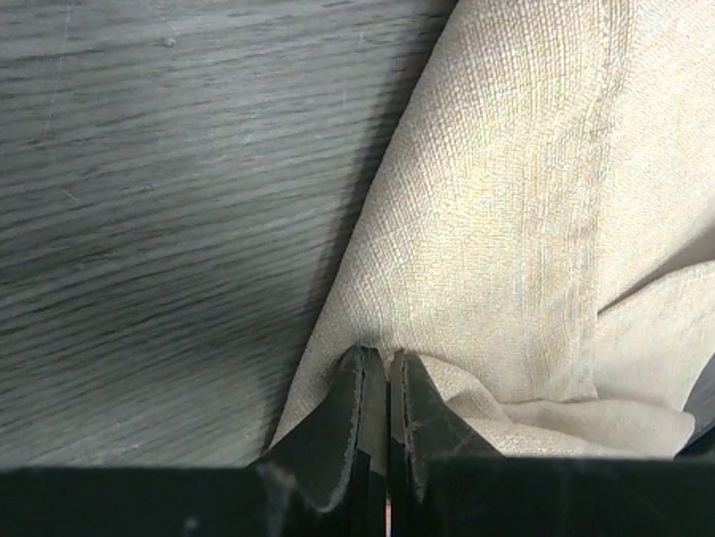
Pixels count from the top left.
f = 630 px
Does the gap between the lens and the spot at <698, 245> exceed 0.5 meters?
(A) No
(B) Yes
A
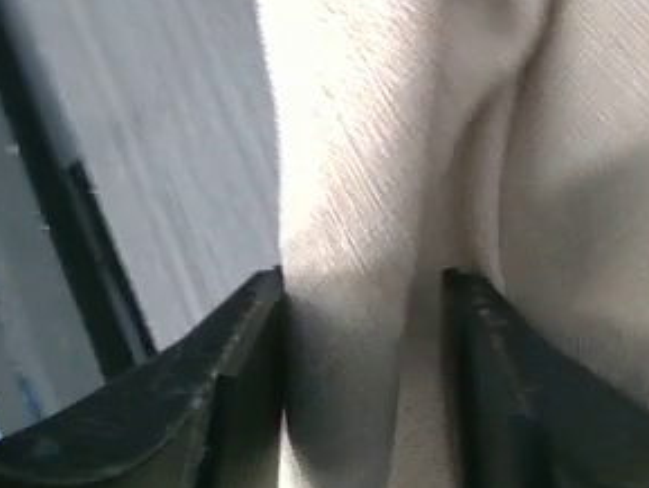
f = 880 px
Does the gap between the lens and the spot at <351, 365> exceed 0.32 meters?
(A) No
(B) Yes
A
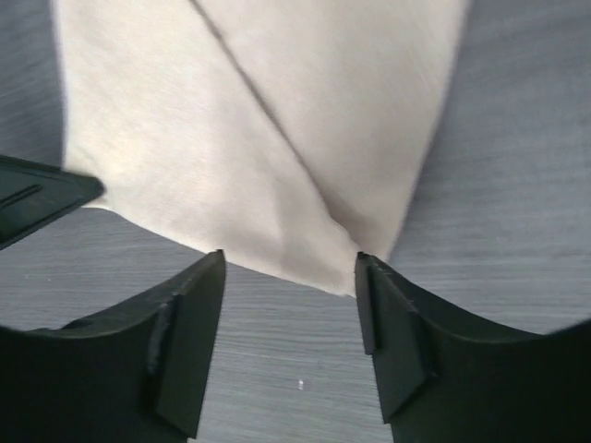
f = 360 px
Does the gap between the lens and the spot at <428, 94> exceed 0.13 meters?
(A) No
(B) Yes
B
